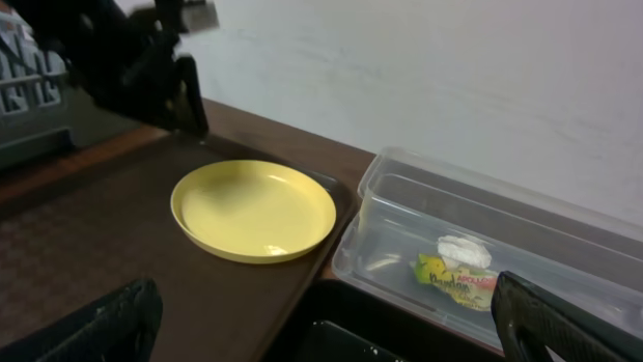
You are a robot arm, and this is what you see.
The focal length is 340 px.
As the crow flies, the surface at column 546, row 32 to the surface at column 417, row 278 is 0.39 m.
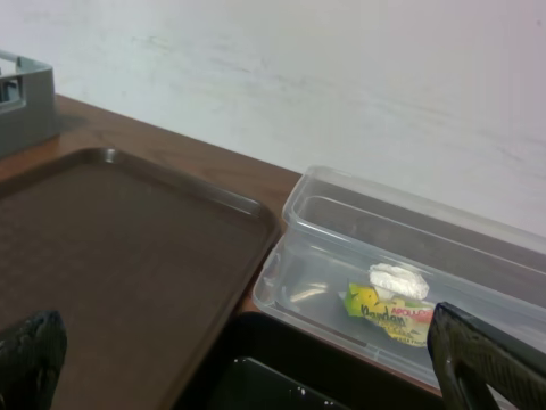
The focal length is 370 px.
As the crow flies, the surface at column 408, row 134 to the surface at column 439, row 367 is 0.51 m.
